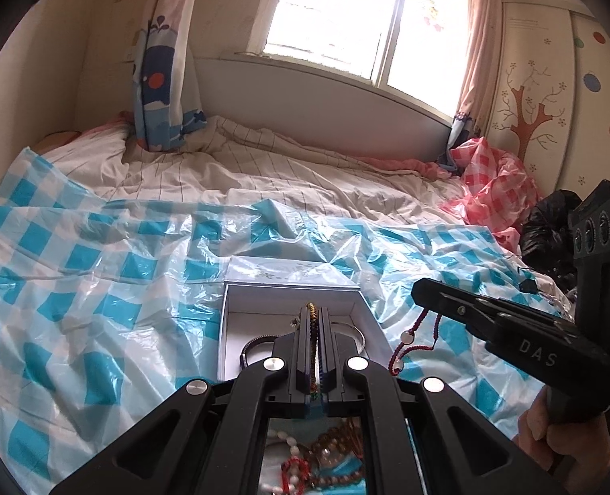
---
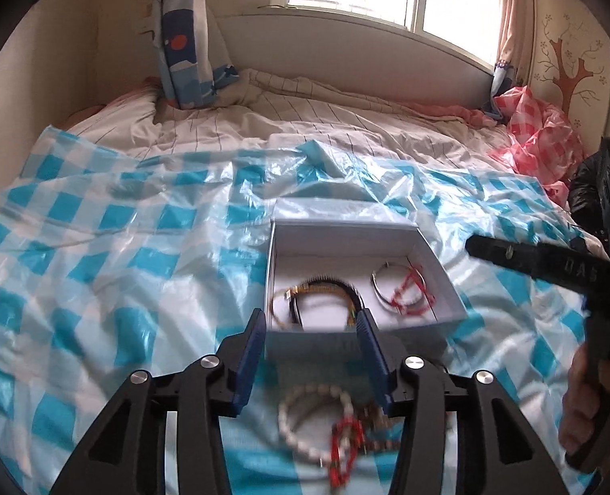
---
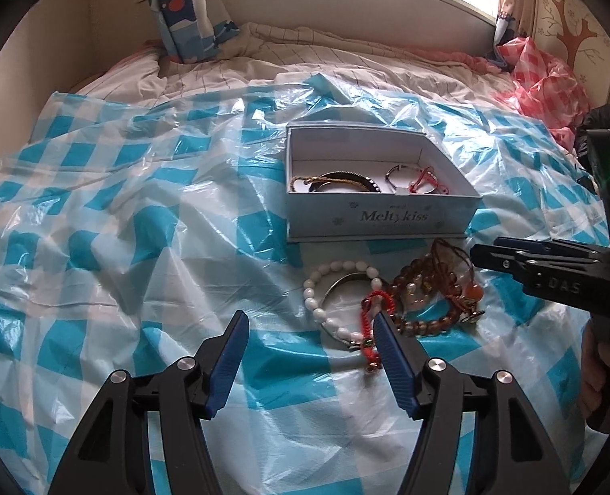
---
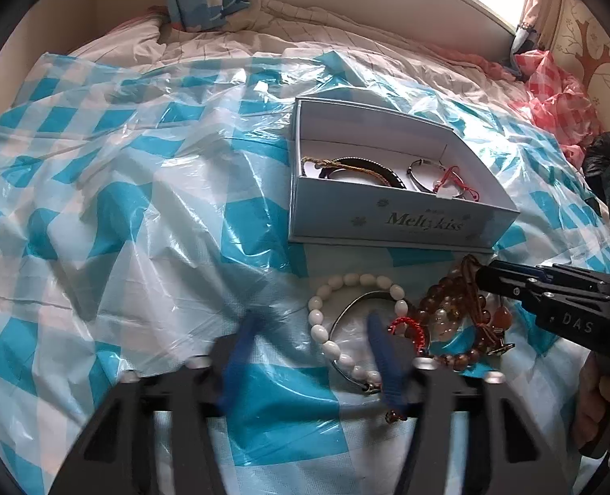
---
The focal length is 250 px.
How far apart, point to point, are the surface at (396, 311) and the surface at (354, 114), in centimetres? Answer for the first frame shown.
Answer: 96.0 cm
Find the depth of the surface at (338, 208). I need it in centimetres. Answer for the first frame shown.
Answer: 66.0 cm
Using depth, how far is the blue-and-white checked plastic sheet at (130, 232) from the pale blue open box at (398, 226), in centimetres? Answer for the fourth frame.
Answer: 16.4 cm
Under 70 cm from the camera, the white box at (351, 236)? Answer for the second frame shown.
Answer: yes
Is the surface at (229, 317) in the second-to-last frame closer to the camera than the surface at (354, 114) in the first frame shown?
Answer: yes
